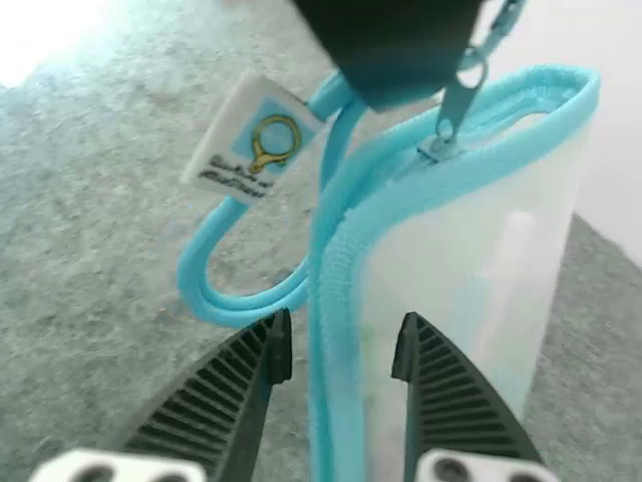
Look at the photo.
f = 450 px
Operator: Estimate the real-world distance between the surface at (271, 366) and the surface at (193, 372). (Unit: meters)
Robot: roughly 0.024m
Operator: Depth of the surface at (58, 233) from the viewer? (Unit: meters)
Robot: I'd say 0.275m.
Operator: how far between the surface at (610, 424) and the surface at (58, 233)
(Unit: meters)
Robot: Best guess: 0.371m.
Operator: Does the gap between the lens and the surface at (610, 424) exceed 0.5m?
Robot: no
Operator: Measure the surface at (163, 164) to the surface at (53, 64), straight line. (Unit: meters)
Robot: About 0.126m apart.
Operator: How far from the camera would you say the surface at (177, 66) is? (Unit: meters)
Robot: Depth: 0.392m.
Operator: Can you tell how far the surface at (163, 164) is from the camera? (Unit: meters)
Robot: Depth: 0.326m.
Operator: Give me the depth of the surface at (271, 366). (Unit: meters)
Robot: 0.119m, roughly.
